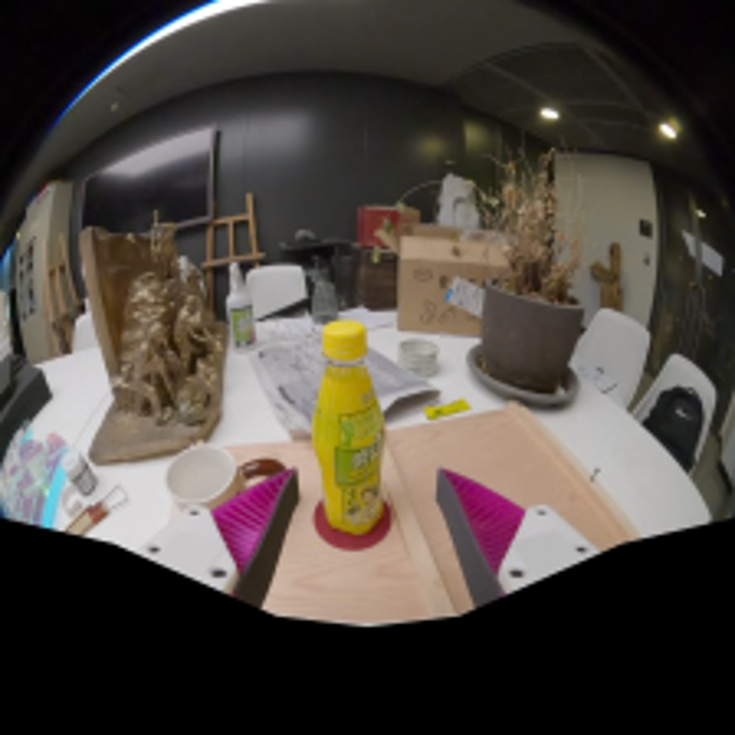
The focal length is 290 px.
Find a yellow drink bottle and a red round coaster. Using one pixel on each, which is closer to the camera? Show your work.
Yellow drink bottle: at (349, 418), depth ≈ 20.9 cm
Red round coaster: at (375, 533), depth ≈ 28.2 cm
Compare the depths: 20.9 < 28.2
Closer: yellow drink bottle
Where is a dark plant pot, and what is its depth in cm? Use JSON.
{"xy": [526, 342], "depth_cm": 46.5}
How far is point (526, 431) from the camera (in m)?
0.431
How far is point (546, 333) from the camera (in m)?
0.437
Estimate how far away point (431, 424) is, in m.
0.457
